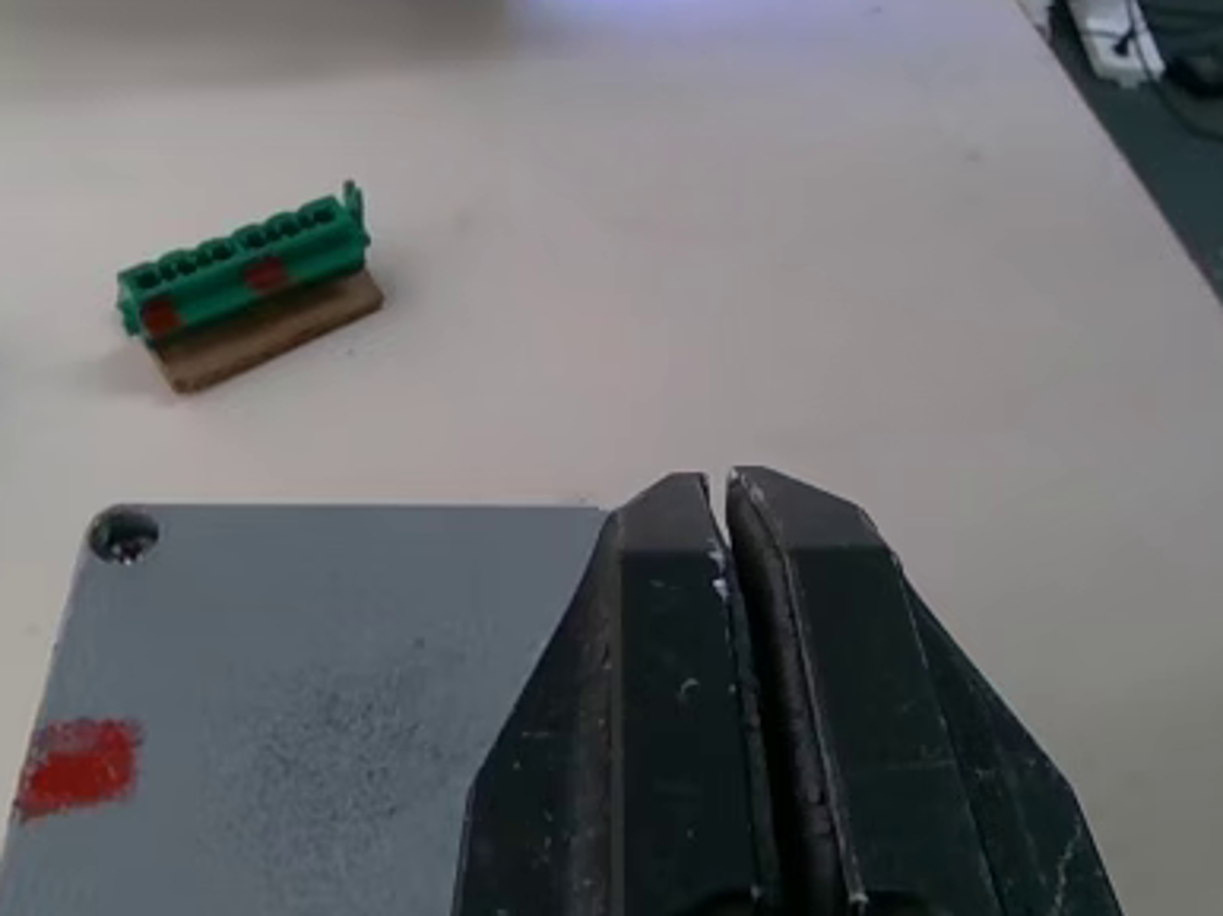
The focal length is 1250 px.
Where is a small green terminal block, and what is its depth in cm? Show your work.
Position in the image: (194, 286)
Edge pixels: (121, 317), (363, 222)
Apparent size = √((363 − 121)² + (317 − 222)²) = 260 px
Real size ≈ 4.6 cm
Depth = focal length × real size ÷ apparent size = 1250 × 4.6 ÷ 260 = 22.1 cm
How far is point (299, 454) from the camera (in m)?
0.217
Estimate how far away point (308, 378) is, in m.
0.228
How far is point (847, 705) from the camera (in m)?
0.065
